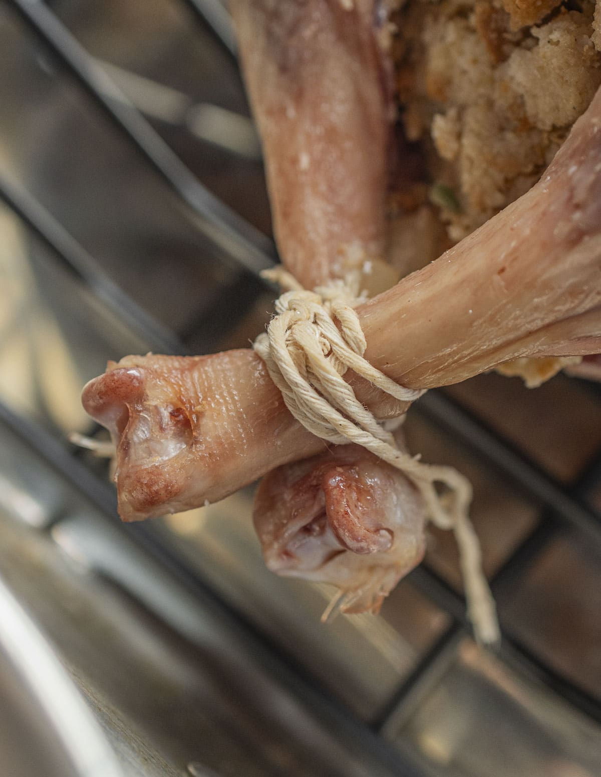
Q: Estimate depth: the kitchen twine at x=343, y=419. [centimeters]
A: 15.2
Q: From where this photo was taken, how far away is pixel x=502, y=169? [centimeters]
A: 17.5
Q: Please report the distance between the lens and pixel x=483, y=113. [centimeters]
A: 17.7
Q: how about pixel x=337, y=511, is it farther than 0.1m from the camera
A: Yes
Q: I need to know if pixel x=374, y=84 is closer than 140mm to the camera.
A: No
